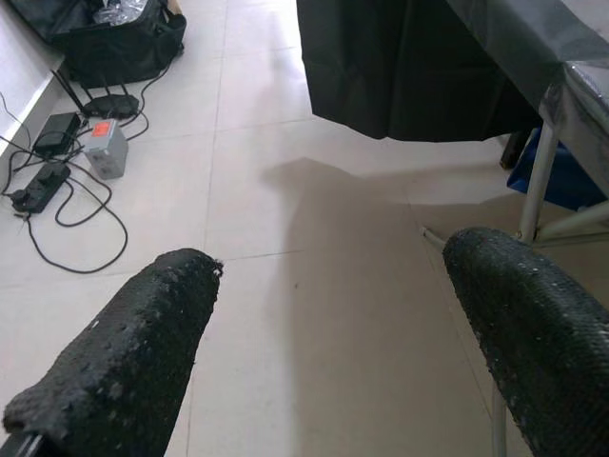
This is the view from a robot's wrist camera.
Q: What's the z-distance of the surface at (538, 284) from the camera (m)?
A: 0.072 meters
Q: Depth ordering question: the surface at (491, 272) in front of the surface at (138, 122) relative to the camera?
A: yes
Q: What margin of depth does the surface at (502, 433) have over the surface at (492, 275) (m)?
A: 0.599 meters
Q: Compare the depth of the surface at (403, 208) and the surface at (588, 359); which is closer to the camera?
A: the surface at (588, 359)
